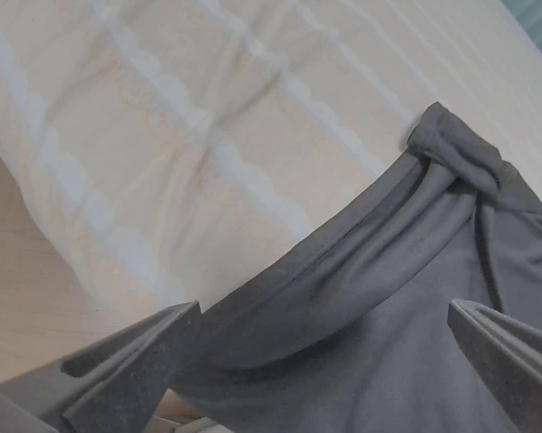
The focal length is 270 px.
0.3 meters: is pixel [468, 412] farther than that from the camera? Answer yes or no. No
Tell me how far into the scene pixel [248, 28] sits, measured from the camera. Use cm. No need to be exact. Around 18 centimeters.
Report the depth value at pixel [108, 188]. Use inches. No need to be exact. Pixel [108, 188] sits about 5 inches away.
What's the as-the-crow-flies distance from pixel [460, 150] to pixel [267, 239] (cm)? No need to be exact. That's roughly 18 centimeters.
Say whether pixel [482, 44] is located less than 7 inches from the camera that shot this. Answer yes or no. No
